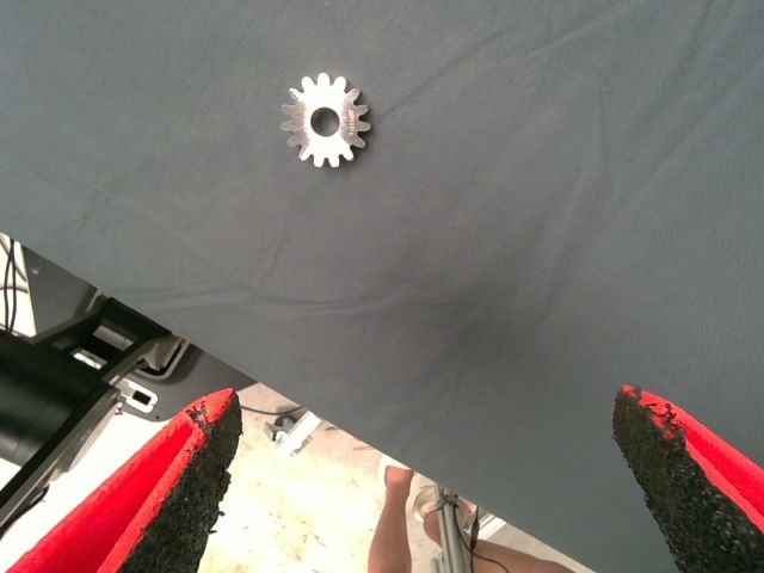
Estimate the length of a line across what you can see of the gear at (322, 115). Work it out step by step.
Physical span ≈ 4.9 cm
Edge pixels: (304, 78), (343, 156)
Span in pixels = √((343 - 304)² + (156 - 78)²) = 87 px
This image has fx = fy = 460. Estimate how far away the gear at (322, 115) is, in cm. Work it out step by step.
Distance from the camera = focal length · physical span / span in pixels = 460 · 4.9 / 87 = 25.9 cm
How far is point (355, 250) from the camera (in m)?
0.313
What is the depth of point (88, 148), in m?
0.286
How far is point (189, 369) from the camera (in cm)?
95.2
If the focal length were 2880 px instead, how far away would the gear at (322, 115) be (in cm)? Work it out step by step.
Distance from the camera = focal length · physical span / span in pixels = 2880 · 4.9 / 87 = 162.2 cm
